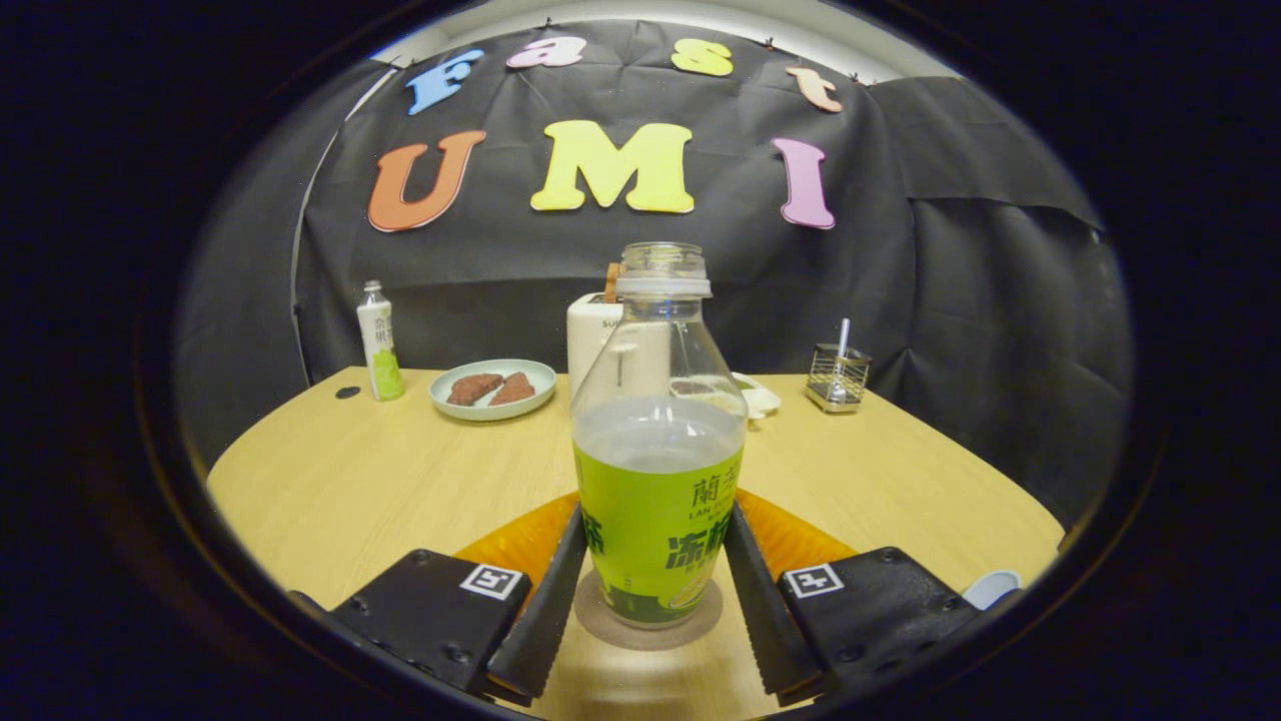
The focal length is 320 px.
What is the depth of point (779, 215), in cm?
57.3
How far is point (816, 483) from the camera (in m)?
0.28
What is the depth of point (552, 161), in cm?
49.5
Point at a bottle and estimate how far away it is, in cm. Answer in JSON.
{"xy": [661, 407], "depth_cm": 9.5}
